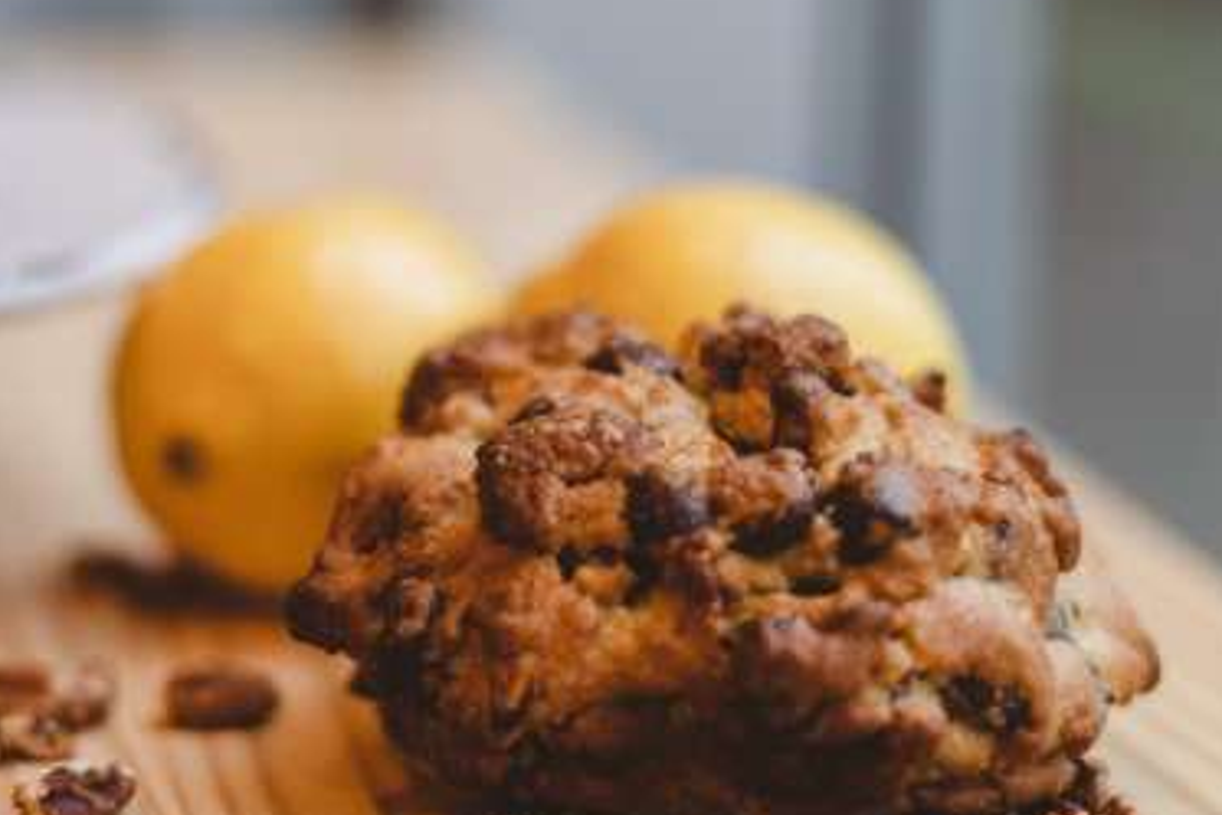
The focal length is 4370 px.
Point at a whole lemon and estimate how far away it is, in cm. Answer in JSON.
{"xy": [758, 270], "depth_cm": 61.2}
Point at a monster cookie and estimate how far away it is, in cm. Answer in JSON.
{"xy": [715, 587], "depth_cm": 51.0}
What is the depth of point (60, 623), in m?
0.621
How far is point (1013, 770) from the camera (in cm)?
51.7
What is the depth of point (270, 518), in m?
0.610
